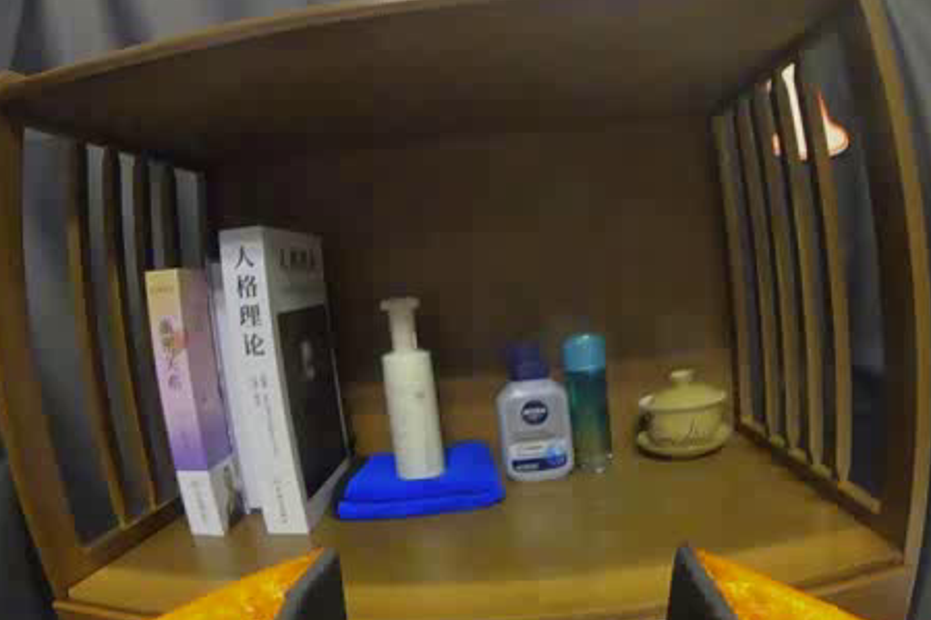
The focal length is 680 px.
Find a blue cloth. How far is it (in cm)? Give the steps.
Pixel: (382, 496)
Opposite edges: (342, 490), (497, 471)
Size in the image = √((497 - 342)² + (490 - 471)²) = 156 px
Physical size ≈ 12.7 cm
Distance = focal length · physical size / size in the image = 680 · 12.7 / 156 = 55.4 cm
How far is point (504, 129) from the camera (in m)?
0.647
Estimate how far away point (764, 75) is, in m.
0.515
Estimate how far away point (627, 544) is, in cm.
42.2
